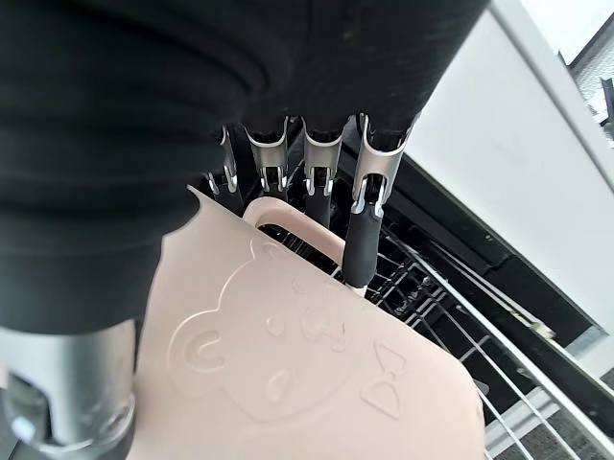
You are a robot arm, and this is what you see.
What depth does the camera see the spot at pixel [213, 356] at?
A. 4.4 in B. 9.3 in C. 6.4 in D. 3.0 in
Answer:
D
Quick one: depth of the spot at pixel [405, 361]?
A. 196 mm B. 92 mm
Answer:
B
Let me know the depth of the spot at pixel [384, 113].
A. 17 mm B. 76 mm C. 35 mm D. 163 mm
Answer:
B
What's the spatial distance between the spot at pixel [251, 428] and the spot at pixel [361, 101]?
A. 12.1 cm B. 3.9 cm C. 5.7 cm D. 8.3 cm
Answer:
D
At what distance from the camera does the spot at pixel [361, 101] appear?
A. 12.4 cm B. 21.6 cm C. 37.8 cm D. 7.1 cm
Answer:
D
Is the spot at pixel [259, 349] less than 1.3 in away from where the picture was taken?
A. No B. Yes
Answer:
A
